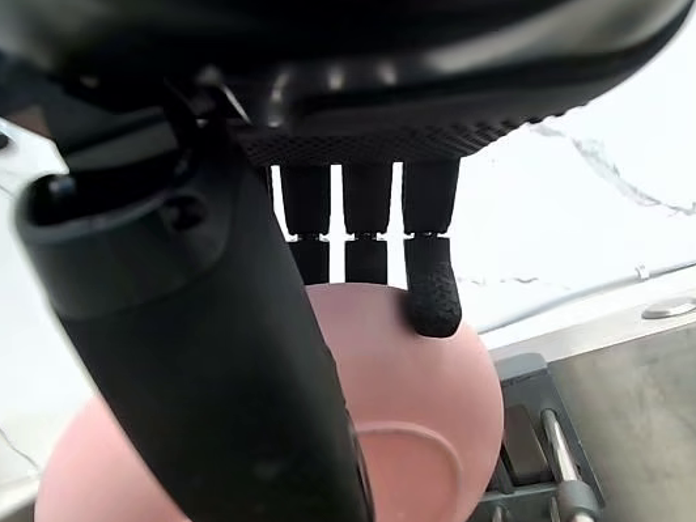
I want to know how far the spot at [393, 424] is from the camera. Maybe 12.1 cm.
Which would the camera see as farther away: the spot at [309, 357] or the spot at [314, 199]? I'd go with the spot at [314, 199].
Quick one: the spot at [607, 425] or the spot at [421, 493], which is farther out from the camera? It's the spot at [607, 425].
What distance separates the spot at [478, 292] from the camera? About 38.6 cm.
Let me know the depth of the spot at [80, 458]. It's 10.2 cm away.
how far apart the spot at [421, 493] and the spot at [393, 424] About 3.4 cm, straight-line.
